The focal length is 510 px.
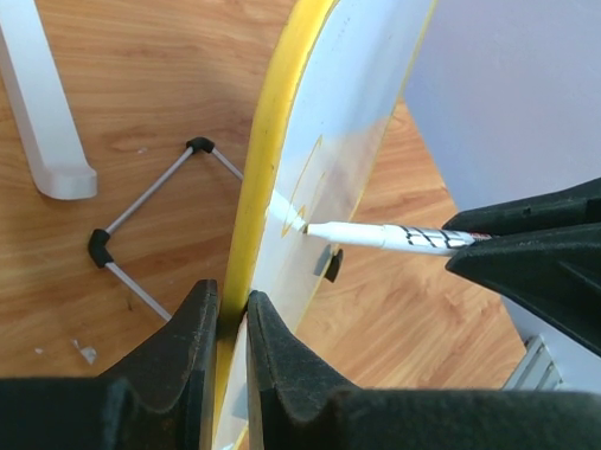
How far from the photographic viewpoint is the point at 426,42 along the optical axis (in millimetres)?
833

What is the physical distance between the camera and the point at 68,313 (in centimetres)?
27.9

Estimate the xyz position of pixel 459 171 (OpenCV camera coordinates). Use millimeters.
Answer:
(244, -84, 838)

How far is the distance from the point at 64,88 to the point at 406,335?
397mm

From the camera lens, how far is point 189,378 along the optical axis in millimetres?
78

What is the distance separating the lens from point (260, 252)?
0.393 ft

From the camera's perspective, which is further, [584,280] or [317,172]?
[584,280]

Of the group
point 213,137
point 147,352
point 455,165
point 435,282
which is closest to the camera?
point 147,352

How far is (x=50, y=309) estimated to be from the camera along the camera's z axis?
0.272 m

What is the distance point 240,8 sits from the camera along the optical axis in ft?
1.825

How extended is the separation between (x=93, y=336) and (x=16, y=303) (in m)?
0.048

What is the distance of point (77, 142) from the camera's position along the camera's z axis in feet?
1.003

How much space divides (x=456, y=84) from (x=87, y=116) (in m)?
0.626

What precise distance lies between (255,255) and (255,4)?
1.754 feet

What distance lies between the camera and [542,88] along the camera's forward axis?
761 mm

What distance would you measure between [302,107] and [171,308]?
255 mm

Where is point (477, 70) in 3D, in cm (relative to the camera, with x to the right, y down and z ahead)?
(25.8, -23.0, 80.1)

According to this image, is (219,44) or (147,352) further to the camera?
(219,44)

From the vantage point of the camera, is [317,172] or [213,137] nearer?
[317,172]

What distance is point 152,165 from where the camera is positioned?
1.220 feet

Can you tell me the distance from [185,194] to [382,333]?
24.5cm

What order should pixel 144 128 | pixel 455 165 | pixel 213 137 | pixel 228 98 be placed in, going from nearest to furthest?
pixel 144 128, pixel 213 137, pixel 228 98, pixel 455 165

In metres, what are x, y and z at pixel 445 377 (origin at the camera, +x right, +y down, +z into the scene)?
(0.152, 0.163, 0.565)
